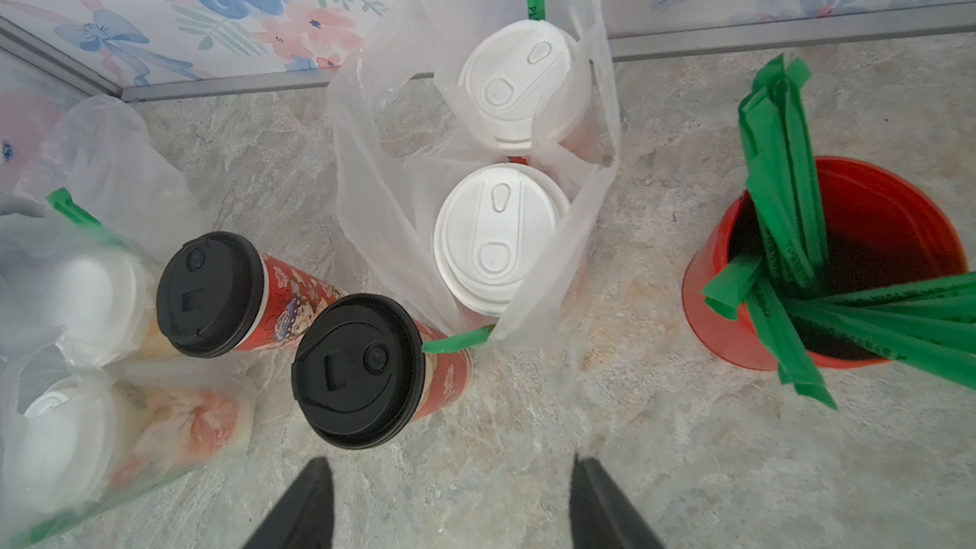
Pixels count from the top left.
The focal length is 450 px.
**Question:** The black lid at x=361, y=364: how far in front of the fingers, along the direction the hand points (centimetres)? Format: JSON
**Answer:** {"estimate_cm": 14.7}

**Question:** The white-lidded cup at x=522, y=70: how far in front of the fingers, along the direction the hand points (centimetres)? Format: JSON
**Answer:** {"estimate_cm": 24.0}

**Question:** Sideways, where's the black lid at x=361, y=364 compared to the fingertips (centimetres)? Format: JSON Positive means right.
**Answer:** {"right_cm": -6.2}

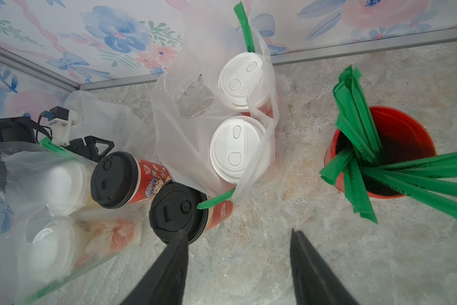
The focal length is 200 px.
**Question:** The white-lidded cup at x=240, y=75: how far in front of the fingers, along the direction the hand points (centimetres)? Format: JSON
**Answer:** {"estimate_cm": 23.1}

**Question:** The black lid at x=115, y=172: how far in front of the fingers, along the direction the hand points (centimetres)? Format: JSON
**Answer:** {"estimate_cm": 19.4}

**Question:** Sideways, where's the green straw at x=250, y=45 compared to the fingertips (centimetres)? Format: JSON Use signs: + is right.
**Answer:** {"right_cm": 0.8}

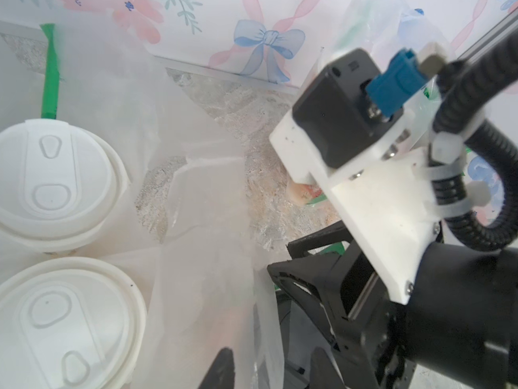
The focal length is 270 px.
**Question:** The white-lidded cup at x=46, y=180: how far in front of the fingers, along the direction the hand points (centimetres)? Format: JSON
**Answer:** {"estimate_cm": 10.0}

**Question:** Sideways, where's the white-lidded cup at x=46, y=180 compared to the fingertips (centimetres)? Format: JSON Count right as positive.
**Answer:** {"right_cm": -15.0}

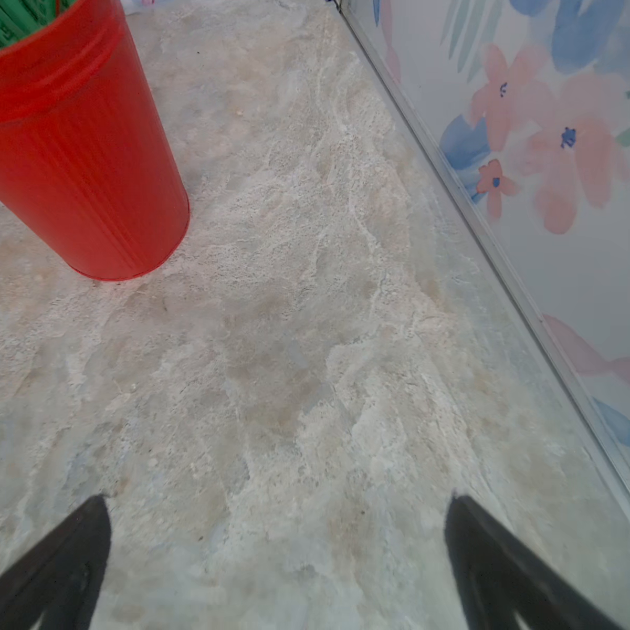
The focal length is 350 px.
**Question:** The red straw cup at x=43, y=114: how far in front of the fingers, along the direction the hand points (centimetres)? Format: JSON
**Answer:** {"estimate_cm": 10.0}

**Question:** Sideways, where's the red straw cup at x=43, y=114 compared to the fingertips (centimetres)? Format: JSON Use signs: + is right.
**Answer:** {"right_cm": -10.1}

